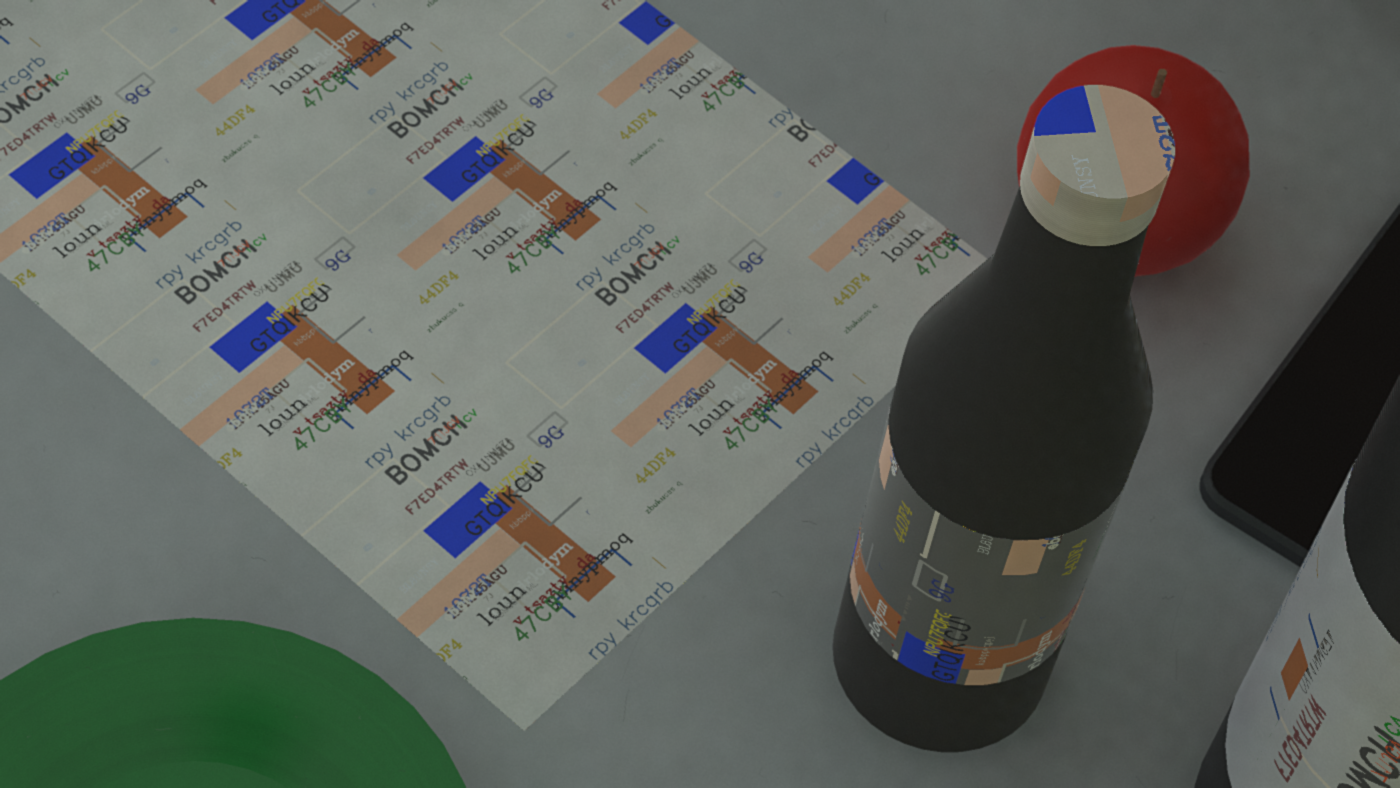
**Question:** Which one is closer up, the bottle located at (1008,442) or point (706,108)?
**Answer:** the bottle located at (1008,442)

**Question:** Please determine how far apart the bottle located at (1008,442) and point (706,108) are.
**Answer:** ~264 mm

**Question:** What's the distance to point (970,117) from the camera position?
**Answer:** ~920 mm

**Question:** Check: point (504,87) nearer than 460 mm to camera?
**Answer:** no

